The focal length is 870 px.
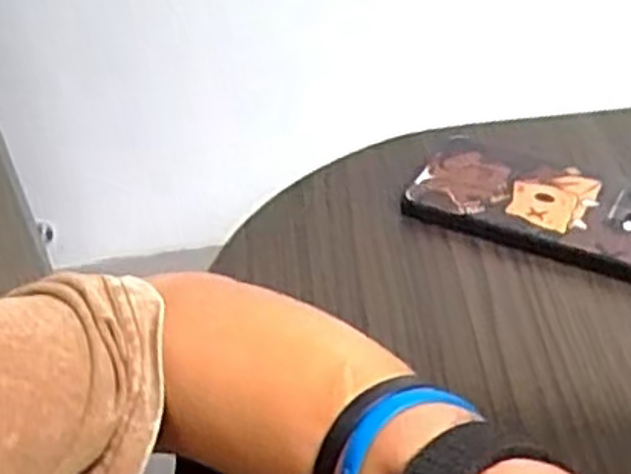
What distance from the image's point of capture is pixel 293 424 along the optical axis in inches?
11.70

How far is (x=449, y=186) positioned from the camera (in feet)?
1.71

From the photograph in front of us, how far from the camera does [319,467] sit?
0.29 m

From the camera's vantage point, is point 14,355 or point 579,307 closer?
point 14,355

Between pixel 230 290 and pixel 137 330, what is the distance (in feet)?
0.15

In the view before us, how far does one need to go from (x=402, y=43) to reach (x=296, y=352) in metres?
0.23

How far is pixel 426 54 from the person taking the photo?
0.50 metres

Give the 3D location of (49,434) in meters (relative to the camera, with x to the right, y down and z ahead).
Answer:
(-0.092, 0.069, 0.304)

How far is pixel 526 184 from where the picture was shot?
20.24 inches

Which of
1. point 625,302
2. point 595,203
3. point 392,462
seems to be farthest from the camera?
point 595,203

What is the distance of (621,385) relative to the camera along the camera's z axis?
0.41 m

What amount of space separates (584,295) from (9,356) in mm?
298

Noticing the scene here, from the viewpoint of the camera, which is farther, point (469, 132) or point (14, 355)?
point (469, 132)

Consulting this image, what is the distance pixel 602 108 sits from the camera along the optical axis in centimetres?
59.9

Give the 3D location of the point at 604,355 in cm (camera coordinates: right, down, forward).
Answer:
(14.2, 5.8, 42.4)

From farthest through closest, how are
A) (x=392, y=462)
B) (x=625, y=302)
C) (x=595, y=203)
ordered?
(x=595, y=203), (x=625, y=302), (x=392, y=462)

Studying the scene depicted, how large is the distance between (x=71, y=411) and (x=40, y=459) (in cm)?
1.9

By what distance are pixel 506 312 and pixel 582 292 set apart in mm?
42

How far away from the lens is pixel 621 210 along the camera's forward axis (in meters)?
0.49

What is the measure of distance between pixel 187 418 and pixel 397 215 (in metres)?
0.23

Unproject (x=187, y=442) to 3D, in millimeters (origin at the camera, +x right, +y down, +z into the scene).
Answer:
(-53, 84, 359)

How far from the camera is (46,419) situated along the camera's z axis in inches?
11.91

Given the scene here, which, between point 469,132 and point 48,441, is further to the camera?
point 469,132
